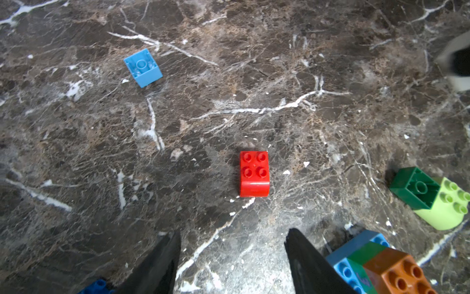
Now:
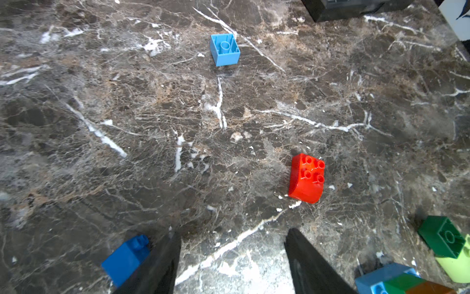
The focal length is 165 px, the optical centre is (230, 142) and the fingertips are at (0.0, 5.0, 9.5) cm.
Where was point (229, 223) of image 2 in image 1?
[182, 243]
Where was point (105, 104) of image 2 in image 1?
[42, 166]
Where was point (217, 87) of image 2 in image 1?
[147, 109]
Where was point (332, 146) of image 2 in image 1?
[282, 128]
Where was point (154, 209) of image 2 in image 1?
[107, 251]
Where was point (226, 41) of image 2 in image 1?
[142, 59]
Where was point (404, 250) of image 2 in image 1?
[376, 213]
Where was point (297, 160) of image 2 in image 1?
[240, 159]
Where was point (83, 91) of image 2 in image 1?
[18, 160]
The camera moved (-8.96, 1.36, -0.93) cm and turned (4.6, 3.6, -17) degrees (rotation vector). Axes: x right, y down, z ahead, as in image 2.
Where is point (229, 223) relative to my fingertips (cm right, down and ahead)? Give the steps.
Match in image 1: (182, 243)
Lens distortion: small
Without the rotation = (182, 243) rotated by (-4.6, -3.6, 17) degrees = (136, 243)
Disparity in x = 136 - 229 = -93 px
Pixels from centre = 136 - 230 = -94 px
Depth = (focal length × move right - pixels from centre × move ahead) / disparity = (165 × (-8.96) - (-94) × (-0.93)) / (-93) = (-1478.4 - 87.42) / (-93) = -1565.82 / (-93) = 16.8 cm
Right of the camera ≈ -0.2 cm
Down from the camera ≈ 7.8 cm
From the fingertips = (right, down, depth) - fingertips = (-0.2, 7.8, 16.8) - (0.0, 5.0, 9.5) = (-0.2, 2.8, 7.3) cm
Is that point where the fingertips would close? no
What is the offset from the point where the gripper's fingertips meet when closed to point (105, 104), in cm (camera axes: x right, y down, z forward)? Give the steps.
Match in image 1: (42, 166)
Lens distortion: small
Without the rotation = (42, 166) rotated by (-4.6, -3.6, 17) degrees = (15, 119)
Disparity in x = 15 - 105 = -90 px
Pixels from centre = 15 - 230 = -215 px
Depth = (focal length × move right - pixels from centre × move ahead) / disparity = (165 × (-8.96) - (-215) × (-0.93)) / (-90) = (-1478.4 - 199.95) / (-90) = -1678.35 / (-90) = 18.6 cm
Right of the camera ≈ -14.1 cm
Down from the camera ≈ -4.0 cm
From the fingertips = (right, down, depth) - fingertips = (-14.1, -4.0, 18.6) - (0.0, 5.0, 9.5) = (-14.1, -9.0, 9.1) cm
Is that point where the fingertips would close? no
